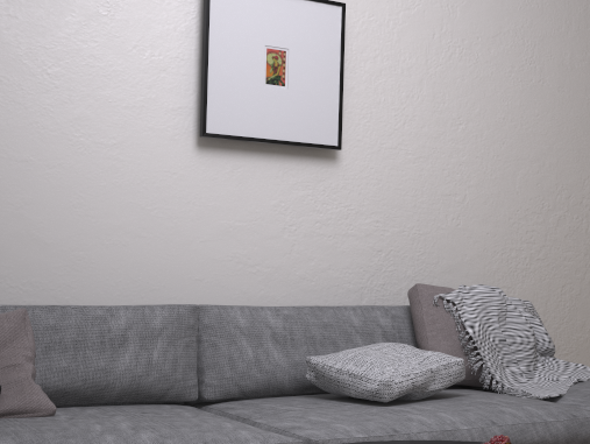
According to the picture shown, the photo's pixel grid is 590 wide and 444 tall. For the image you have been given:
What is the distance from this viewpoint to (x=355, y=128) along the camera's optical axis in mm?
4167

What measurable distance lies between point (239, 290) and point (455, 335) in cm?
83

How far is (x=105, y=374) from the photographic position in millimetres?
3275

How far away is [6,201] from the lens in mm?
3563

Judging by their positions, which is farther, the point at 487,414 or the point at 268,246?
the point at 268,246

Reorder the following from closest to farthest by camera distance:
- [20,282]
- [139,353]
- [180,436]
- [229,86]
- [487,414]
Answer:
[180,436] < [487,414] < [139,353] < [20,282] < [229,86]

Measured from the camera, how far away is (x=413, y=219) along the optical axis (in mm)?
4283

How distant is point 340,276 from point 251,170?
558 mm

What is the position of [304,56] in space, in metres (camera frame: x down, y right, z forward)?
(-0.63, 0.04, 4.00)

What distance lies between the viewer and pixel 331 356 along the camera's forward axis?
3475 millimetres

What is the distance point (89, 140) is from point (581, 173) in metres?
2.28

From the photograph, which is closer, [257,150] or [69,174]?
[69,174]

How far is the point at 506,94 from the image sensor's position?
14.8 feet

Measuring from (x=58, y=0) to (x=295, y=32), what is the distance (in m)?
0.86

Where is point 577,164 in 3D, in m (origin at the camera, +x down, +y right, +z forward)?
(-0.27, 1.31, 4.70)

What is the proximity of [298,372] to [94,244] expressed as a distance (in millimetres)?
838

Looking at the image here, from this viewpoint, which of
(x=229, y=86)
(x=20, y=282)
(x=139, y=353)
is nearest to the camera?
(x=139, y=353)

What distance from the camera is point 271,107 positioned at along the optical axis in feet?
12.9

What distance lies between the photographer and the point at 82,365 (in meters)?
3.26

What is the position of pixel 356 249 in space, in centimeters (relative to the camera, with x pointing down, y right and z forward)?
(11, 25, 416)

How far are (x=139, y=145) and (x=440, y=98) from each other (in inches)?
52.3

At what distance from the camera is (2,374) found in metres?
3.02

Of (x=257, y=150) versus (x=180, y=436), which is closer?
(x=180, y=436)
